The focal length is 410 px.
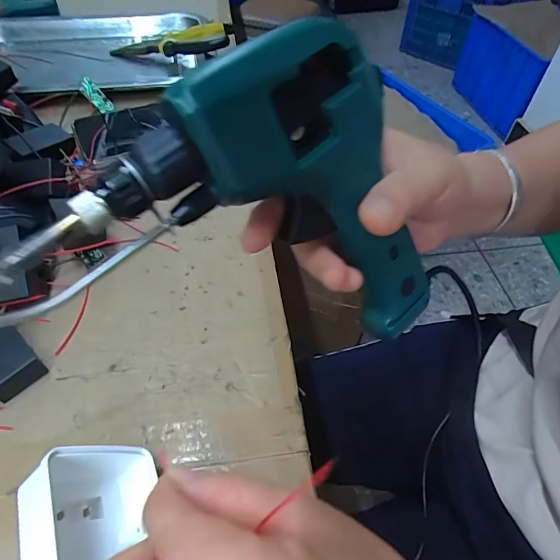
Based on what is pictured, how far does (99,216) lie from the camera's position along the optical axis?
13.6cm

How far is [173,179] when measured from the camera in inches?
5.67

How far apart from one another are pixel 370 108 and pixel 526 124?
5.925 ft

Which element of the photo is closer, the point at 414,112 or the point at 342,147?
the point at 342,147

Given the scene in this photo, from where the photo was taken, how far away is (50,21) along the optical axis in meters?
0.56

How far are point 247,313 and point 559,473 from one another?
22.9cm

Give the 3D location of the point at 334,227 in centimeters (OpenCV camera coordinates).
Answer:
(2.6, -2.5, 19.7)

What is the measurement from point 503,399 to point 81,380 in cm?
30.5

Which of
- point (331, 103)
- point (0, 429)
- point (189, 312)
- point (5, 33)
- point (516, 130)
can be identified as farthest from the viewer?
point (516, 130)

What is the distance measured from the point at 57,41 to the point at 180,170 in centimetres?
57.9

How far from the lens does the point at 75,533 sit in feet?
0.59

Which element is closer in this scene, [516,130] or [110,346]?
[110,346]

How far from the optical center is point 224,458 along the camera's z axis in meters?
0.22

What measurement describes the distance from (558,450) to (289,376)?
7.28 inches

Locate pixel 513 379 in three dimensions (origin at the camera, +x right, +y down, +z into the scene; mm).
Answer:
(186, 79, 326)

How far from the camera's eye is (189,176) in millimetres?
147

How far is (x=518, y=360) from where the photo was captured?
0.34 m

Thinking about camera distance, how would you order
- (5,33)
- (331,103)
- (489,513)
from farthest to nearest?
(5,33)
(489,513)
(331,103)

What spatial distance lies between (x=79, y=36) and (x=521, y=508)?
723 mm

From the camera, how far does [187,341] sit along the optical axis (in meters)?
0.27

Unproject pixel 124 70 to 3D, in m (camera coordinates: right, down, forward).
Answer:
(-0.202, -0.272, 0.533)

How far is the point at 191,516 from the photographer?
0.433 ft

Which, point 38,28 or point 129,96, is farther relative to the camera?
point 38,28
